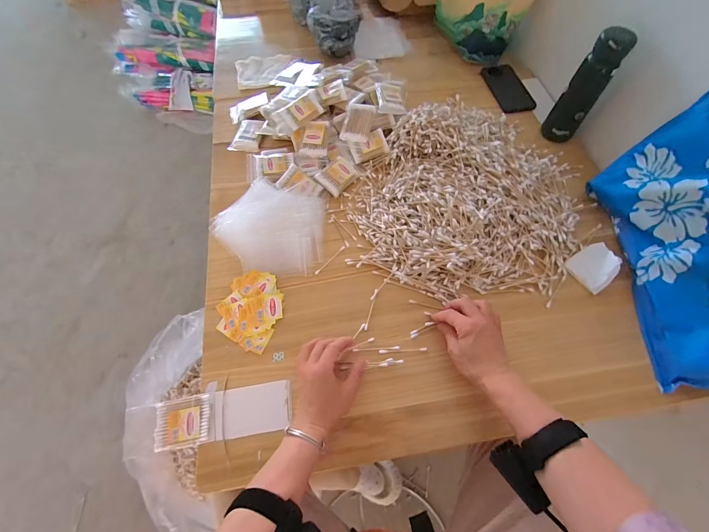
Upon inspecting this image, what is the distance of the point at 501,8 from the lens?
2.231ft

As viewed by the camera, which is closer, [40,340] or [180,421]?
[180,421]

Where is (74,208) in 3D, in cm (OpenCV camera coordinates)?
(-116.7, -24.2, 131.2)

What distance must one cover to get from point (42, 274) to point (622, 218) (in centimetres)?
177.2

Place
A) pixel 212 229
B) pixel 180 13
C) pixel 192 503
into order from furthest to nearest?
pixel 180 13 > pixel 192 503 > pixel 212 229

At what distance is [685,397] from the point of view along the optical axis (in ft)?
1.329

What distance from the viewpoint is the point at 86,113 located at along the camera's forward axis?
4.843 feet

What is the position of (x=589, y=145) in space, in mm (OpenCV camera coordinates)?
(460, -236, 616)

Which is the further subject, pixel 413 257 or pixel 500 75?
pixel 500 75

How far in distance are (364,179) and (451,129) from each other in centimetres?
19.1

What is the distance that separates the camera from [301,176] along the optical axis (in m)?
0.578

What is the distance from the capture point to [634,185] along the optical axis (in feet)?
1.617

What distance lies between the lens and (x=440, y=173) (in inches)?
22.25

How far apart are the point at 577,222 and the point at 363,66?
1.742ft

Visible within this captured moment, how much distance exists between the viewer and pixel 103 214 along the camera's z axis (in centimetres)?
130.1

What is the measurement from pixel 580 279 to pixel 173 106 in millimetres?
1695

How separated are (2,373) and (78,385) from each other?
1.010ft

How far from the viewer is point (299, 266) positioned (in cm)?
52.6

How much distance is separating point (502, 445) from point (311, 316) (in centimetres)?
30.0

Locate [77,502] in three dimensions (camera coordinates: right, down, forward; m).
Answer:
(-0.776, 0.663, 0.881)

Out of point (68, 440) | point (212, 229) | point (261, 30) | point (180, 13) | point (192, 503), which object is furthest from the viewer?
point (180, 13)

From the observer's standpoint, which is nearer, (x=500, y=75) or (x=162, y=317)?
(x=500, y=75)

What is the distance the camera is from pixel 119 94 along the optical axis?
4.905 feet
